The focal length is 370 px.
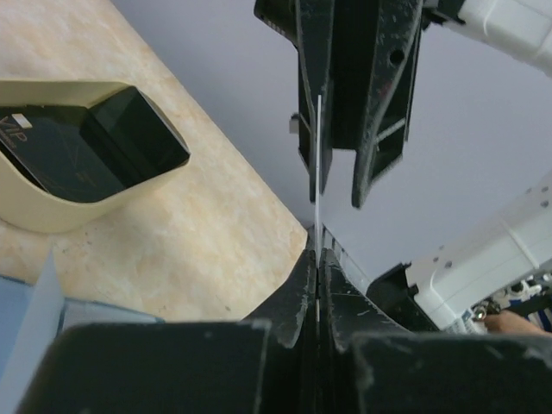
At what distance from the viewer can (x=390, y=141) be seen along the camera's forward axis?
0.742 feet

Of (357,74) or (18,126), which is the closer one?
(357,74)

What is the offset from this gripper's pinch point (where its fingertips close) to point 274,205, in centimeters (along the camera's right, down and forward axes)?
(-1.8, -2.1, 45.2)

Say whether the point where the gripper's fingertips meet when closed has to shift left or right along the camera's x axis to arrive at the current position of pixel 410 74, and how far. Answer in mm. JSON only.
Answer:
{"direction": "right", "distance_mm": 63}

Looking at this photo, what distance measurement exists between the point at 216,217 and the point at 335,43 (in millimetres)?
288

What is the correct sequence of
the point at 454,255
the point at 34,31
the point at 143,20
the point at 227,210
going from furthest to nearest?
the point at 143,20 > the point at 227,210 > the point at 34,31 > the point at 454,255

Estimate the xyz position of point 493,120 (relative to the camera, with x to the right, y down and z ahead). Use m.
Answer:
(0.356, -0.142, 0.572)

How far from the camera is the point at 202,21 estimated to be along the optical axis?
23.57 inches

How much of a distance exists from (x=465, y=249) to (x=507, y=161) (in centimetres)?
34.2

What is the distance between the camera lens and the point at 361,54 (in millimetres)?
195

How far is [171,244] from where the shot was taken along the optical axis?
36.2cm

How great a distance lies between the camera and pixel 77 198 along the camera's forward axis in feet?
0.911

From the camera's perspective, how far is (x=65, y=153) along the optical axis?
0.295 metres

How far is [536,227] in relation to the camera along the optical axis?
0.317 meters

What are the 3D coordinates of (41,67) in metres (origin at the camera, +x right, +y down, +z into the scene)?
(-0.209, -0.125, 0.357)

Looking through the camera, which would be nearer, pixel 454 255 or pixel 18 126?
pixel 18 126

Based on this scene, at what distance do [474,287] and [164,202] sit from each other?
12.58 inches

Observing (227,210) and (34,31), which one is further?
(227,210)

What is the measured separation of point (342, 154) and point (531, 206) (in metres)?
0.360

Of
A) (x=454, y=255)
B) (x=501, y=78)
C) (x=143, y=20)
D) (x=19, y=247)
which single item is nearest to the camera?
(x=19, y=247)

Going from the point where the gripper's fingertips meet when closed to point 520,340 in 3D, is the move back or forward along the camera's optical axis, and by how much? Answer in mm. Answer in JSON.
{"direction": "back", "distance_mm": 118}

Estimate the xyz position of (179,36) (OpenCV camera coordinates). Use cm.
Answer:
(-15.3, -27.3, 61.4)

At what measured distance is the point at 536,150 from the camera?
0.576 m

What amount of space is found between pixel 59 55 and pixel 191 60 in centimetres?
26.7

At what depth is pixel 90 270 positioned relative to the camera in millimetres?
281

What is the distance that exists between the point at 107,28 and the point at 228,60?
186 mm

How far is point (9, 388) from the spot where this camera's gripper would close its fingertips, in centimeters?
14.8
